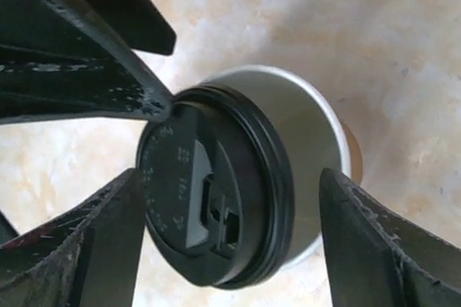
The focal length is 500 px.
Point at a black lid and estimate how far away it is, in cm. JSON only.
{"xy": [213, 166], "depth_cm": 19.7}
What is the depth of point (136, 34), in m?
0.233
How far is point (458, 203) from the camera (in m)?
0.260
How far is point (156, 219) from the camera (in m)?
0.223
